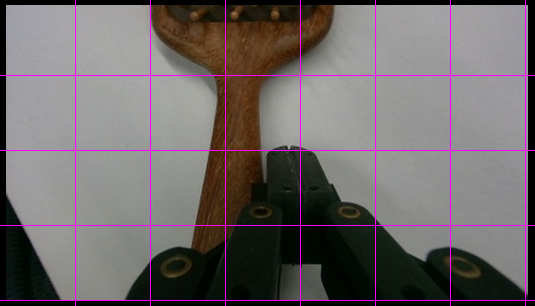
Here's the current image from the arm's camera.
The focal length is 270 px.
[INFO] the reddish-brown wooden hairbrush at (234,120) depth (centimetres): 11.3
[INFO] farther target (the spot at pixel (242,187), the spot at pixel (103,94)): spot at pixel (103,94)
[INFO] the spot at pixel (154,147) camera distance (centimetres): 12.3
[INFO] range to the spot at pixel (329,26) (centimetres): 11.1
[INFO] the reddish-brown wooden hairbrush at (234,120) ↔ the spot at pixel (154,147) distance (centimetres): 4.1
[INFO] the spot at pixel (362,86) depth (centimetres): 12.5
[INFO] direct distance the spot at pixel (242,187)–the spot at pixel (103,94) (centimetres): 8.9
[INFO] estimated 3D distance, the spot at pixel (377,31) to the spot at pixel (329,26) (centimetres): 3.5
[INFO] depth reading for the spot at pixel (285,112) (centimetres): 12.3
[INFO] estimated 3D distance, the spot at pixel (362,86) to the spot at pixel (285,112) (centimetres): 3.8
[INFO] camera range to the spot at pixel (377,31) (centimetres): 13.1
